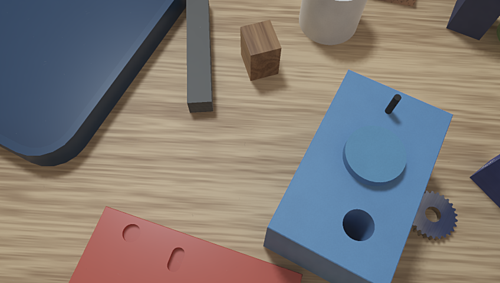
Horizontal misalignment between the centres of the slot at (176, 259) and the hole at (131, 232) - 3.9 centimetres
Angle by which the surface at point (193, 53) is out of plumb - 90 degrees
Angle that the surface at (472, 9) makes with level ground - 90 degrees
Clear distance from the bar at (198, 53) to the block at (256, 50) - 2.7 centimetres
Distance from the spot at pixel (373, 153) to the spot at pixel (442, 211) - 10.2 centimetres
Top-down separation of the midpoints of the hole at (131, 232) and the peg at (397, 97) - 19.2 centimetres
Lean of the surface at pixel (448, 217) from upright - 90 degrees
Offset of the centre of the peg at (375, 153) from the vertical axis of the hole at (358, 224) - 4.4 centimetres
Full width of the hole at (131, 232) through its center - 1.3 centimetres
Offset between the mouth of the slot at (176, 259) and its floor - 0.4 centimetres
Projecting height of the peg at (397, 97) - 1.9 centimetres
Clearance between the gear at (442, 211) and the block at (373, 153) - 1.0 centimetres
